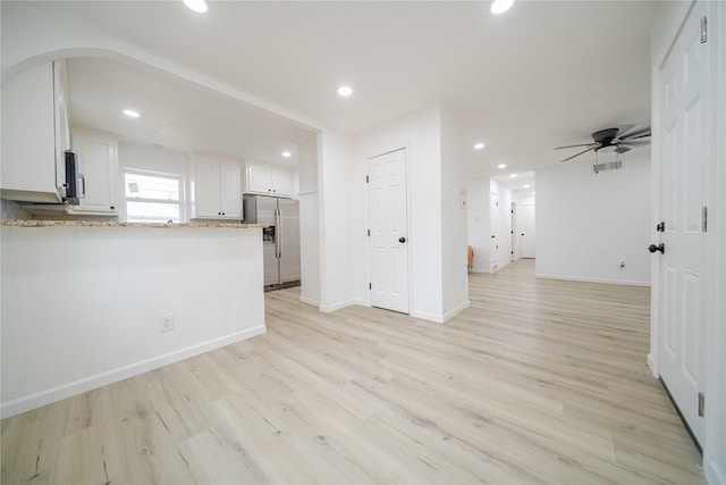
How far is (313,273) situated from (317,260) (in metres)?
0.21

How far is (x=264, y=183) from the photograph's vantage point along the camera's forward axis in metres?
5.16

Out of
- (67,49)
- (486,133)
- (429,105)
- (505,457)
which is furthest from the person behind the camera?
(486,133)

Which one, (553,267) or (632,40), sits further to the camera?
(553,267)

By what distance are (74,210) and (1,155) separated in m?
2.28

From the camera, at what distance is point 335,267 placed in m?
3.51

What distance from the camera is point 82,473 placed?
1.09 metres

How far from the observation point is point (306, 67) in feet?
7.32

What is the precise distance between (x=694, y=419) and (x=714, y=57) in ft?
5.33

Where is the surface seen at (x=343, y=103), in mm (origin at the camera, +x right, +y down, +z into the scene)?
(-230, -1603, 2854)

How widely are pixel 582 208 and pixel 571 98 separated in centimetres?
343

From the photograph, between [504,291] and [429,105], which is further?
[504,291]

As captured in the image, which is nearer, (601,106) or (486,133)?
(601,106)

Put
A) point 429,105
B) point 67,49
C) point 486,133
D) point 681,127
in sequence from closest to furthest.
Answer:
point 681,127, point 67,49, point 429,105, point 486,133

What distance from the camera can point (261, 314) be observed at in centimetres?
264

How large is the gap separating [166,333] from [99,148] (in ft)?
10.9

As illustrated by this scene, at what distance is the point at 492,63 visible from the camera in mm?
2217

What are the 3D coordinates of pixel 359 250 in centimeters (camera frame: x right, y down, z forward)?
(-6, 12, 369)

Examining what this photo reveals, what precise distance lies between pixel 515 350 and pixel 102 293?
328 cm

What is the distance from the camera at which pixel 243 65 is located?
2189 mm

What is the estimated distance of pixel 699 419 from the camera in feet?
3.75

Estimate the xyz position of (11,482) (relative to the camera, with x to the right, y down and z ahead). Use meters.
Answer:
(-1.50, 1.02, 1.05)

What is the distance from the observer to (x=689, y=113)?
1275 mm
